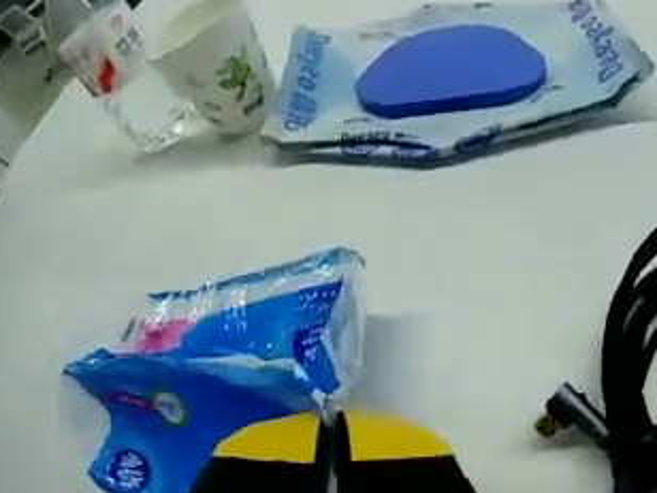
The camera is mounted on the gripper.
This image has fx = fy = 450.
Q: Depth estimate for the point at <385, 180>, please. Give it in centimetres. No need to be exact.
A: 22 centimetres.
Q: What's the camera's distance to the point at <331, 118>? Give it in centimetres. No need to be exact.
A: 25 centimetres.
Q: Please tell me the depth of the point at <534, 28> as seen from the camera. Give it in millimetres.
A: 228 millimetres.
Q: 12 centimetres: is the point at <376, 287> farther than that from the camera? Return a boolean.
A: True
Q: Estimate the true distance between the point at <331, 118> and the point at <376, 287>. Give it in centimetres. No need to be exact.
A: 11 centimetres.
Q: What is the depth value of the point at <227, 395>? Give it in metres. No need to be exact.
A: 0.14 metres.
